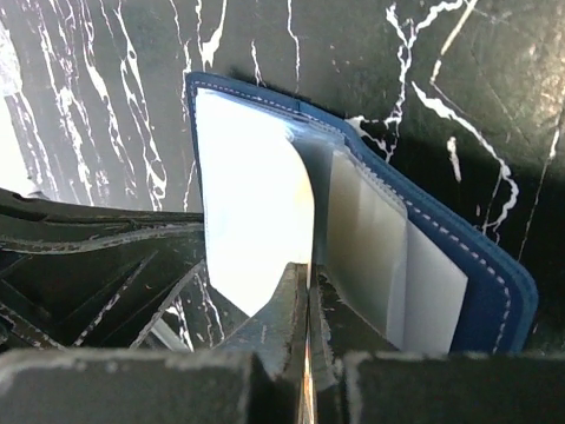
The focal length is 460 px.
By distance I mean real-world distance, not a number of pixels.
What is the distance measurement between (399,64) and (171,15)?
121 mm

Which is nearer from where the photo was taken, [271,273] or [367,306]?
[367,306]

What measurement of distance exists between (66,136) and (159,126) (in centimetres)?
18.9

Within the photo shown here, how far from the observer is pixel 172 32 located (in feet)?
0.67

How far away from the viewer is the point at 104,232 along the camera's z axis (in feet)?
0.59

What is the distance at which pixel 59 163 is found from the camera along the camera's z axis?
1.461 feet

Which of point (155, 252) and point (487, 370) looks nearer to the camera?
point (487, 370)

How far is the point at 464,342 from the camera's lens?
4.63 inches

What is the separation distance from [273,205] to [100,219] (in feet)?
0.25

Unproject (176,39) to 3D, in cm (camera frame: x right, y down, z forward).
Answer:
(-4.5, -7.4, 20.2)

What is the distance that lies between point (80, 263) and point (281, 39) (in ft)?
0.36

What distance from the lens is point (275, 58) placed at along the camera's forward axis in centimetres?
15.5

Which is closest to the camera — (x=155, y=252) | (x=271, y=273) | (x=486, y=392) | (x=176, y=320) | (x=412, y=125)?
(x=486, y=392)

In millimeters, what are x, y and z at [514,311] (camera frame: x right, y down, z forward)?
(56, 24, 107)

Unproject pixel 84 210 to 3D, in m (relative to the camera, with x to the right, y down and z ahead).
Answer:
(-0.079, -0.001, 0.189)

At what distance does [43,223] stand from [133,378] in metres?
0.15

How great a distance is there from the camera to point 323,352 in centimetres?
7.9

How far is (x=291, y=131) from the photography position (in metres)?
0.15

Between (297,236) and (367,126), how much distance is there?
0.04 m

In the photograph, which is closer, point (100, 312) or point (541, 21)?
point (541, 21)

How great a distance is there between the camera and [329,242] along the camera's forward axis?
5.69 inches

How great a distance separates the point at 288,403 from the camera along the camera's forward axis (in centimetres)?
4.6

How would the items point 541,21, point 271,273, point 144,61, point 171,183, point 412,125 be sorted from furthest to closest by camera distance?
1. point 171,183
2. point 144,61
3. point 271,273
4. point 412,125
5. point 541,21
